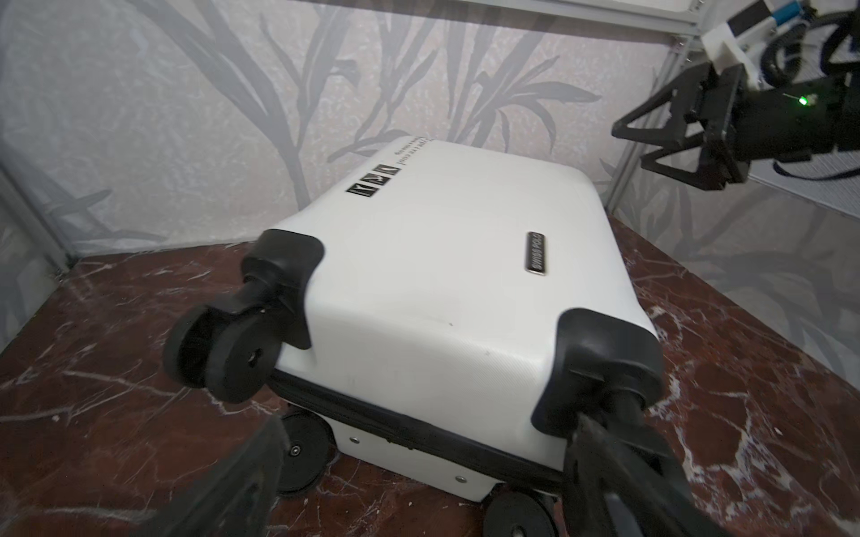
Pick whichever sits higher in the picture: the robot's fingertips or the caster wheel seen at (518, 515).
In the picture, the robot's fingertips appear higher than the caster wheel seen at (518, 515).
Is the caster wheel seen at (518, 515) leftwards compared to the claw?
No.
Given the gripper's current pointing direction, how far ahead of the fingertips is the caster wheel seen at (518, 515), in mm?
I'd say 75 mm.
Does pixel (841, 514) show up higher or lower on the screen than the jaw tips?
In the camera image, pixel (841, 514) appears lower than the jaw tips.
